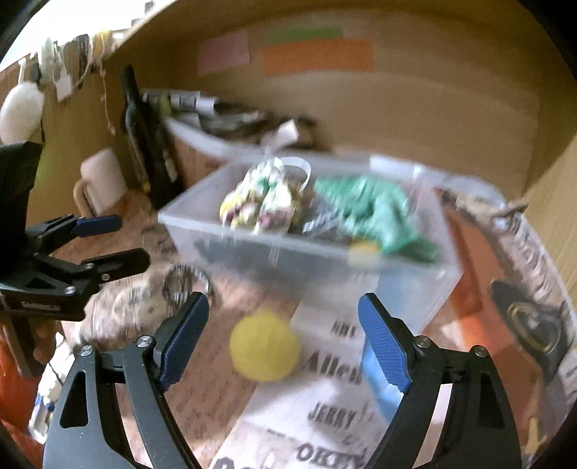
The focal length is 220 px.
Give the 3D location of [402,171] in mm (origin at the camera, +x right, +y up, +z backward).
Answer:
(209, 120, -338)

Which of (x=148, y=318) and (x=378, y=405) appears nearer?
(x=378, y=405)

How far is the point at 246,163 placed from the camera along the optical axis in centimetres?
29.9

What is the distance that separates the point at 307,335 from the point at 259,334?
51 millimetres

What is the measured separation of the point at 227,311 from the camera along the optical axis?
0.19 metres

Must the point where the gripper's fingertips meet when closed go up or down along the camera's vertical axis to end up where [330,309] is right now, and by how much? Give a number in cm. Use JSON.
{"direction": "down", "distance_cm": 2.3}

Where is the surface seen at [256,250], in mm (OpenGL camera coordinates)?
(-19, -8, -164)

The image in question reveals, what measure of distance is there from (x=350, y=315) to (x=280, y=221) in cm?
9.9

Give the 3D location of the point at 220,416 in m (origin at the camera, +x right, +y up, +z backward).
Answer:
(-0.043, -0.122, -0.113)

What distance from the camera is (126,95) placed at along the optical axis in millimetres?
247

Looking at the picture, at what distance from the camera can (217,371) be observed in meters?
0.14

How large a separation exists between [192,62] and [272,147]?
1.091 feet

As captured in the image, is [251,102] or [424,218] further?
[251,102]

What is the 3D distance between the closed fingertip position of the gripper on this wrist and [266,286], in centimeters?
7.0

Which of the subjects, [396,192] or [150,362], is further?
[396,192]

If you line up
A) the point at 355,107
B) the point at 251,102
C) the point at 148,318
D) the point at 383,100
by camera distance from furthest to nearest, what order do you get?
the point at 251,102 > the point at 355,107 > the point at 383,100 > the point at 148,318

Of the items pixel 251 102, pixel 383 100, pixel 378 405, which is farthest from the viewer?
pixel 251 102

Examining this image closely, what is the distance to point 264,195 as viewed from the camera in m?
0.22

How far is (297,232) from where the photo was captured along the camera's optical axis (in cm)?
19.5

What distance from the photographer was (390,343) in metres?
0.07

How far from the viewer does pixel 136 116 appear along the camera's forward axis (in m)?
0.27

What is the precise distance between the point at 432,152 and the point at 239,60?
1.327 feet

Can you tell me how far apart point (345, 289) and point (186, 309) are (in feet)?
0.36

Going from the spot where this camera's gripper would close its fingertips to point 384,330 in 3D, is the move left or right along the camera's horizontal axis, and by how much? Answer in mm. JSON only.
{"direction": "right", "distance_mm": 41}

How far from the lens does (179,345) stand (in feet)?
0.24

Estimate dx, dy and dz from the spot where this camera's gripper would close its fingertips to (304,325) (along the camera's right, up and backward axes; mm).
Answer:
(17, -33, -42)

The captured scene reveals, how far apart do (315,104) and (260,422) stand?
43.8cm
